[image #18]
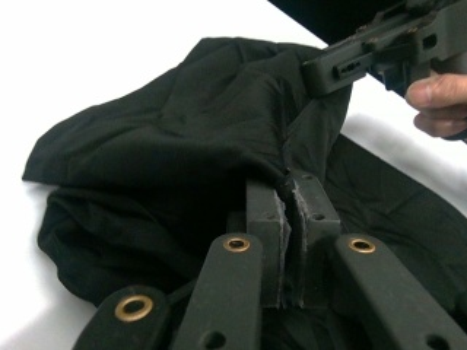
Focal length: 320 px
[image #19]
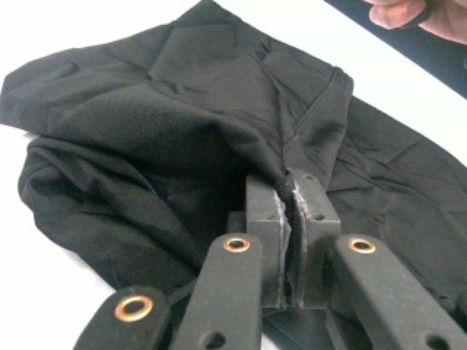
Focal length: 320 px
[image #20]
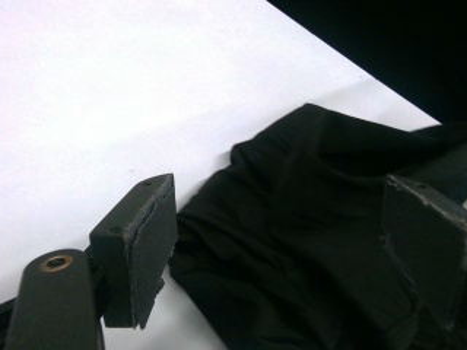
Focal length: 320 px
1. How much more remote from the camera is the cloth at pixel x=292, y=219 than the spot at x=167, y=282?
5.0 cm farther.
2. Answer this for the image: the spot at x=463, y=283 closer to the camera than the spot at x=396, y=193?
yep
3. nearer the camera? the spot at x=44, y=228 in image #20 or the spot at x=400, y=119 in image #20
The closer one is the spot at x=44, y=228 in image #20.
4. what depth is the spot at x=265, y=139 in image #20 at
It's roughly 24.5 cm from the lens.
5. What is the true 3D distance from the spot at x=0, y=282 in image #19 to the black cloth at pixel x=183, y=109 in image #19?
Straight line: 7.9 cm.
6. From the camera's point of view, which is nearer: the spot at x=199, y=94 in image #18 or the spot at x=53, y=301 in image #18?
The spot at x=53, y=301 in image #18 is the nearer one.
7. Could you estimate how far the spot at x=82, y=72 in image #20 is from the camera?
About 23.1 cm.
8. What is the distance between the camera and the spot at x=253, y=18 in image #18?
The spot at x=253, y=18 in image #18 sits about 37.1 cm away.
